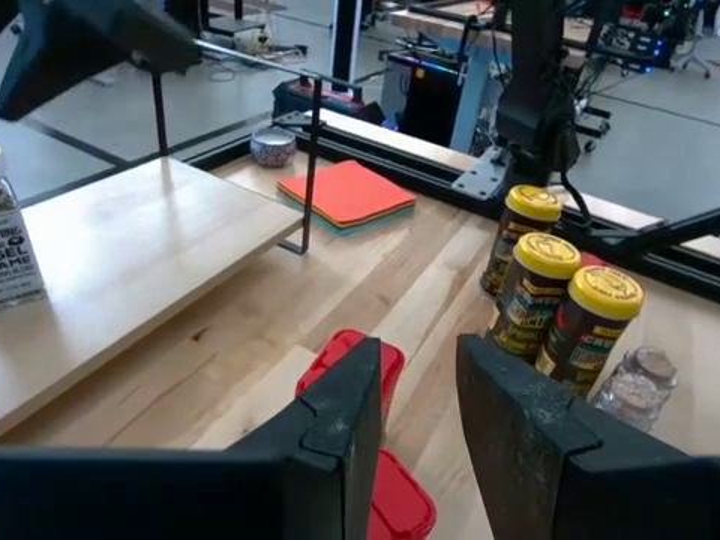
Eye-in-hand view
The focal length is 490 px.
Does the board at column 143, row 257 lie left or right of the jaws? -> To center on the board at column 143, row 257, the arm must translate left.
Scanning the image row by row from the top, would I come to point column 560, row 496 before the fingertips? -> No.
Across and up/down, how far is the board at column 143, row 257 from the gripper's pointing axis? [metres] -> The sideways and vertical offset from the gripper's axis to the board at column 143, row 257 is 0.199 meters left and 0.069 meters down.
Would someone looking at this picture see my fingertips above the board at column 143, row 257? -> No.
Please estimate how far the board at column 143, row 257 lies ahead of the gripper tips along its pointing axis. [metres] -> The remaining forward travel before the fingers are even with the board at column 143, row 257 is 0.285 meters.
